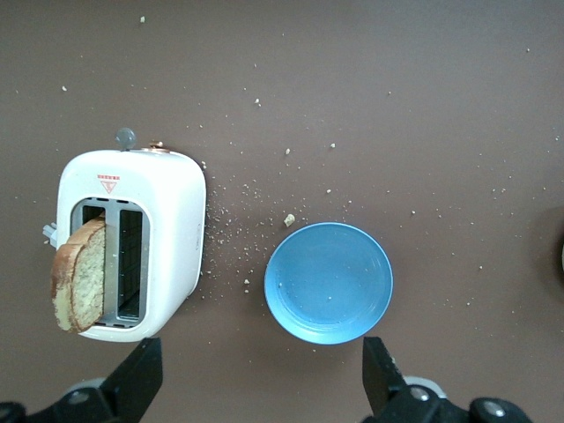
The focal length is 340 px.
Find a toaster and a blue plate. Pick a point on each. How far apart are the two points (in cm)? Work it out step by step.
Toaster: pixel (147, 191), depth ≈ 36.4 cm
Blue plate: pixel (328, 279), depth ≈ 54.3 cm
Difference in the image plane ≈ 25.0 cm
Depth difference = 54.3 − 36.4 = 17.9 cm
Distance = √(difference in the image plane² + depth difference²) = √(25.0² + 17.9²) = 30.7 cm
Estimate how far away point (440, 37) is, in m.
0.486
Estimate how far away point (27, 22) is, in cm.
48.8
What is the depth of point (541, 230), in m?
0.530
